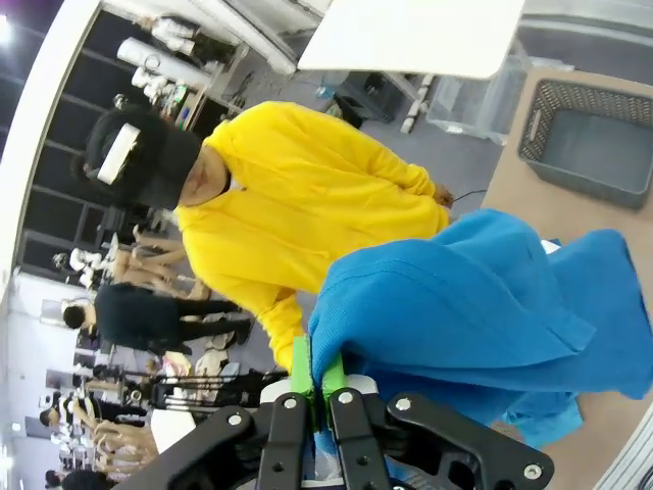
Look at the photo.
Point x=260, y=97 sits 13.3 ft from the camera.
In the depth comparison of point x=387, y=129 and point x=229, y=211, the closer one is point x=229, y=211.
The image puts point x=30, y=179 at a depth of 14.2 ft.
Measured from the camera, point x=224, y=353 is 10.7 ft away.
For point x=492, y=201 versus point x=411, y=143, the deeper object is point x=411, y=143.
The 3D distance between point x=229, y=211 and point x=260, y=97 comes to 12.3 ft.
